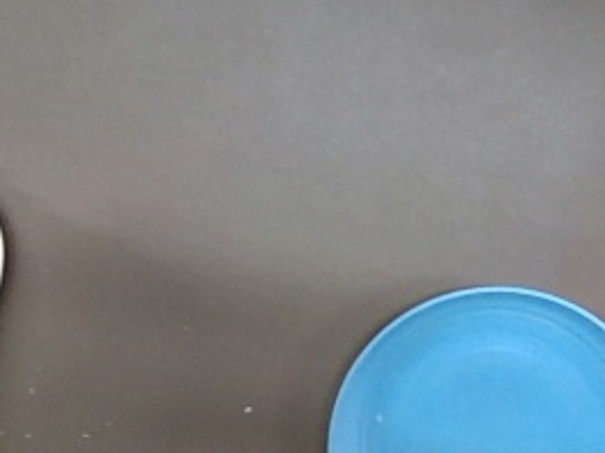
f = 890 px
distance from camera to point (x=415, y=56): 53.3 cm
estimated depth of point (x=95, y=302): 55.5 cm
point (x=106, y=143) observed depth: 54.9 cm
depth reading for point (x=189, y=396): 55.5 cm
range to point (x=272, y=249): 54.6 cm
